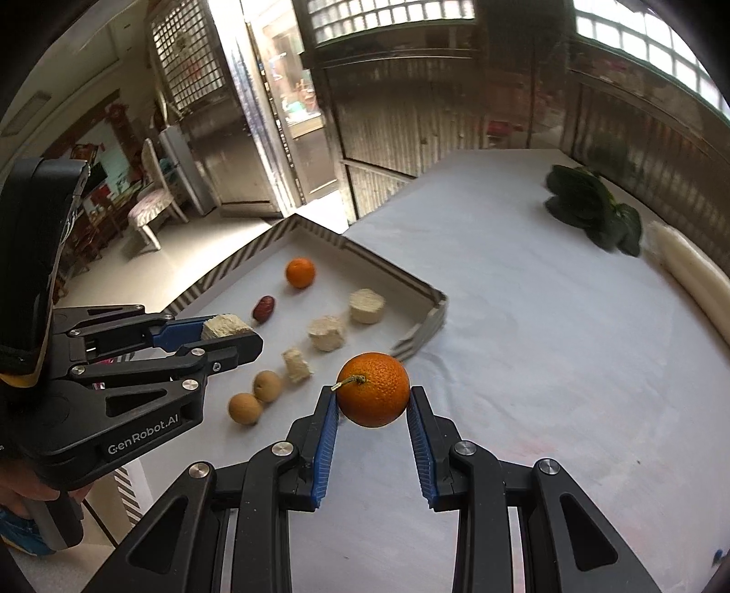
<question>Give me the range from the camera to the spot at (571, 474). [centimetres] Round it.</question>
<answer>Roughly 14 centimetres.</answer>
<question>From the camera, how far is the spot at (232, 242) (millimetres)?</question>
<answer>Roughly 1820 millimetres.</answer>
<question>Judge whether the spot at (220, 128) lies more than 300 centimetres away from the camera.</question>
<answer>No.</answer>
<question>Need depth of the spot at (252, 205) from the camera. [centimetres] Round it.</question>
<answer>Roughly 188 centimetres.</answer>
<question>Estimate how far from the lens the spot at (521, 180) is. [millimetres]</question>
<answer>Roughly 369 millimetres.</answer>
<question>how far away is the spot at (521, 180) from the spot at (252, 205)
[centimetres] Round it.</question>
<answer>Roughly 200 centimetres.</answer>
